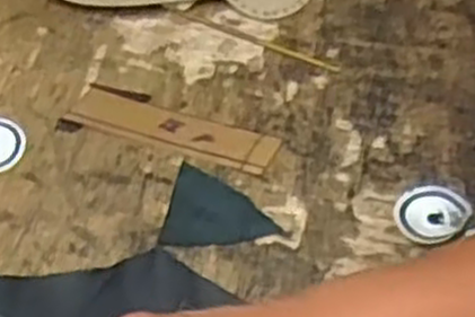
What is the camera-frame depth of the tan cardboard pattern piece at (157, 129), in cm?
49.1
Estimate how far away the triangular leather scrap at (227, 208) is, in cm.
45.0
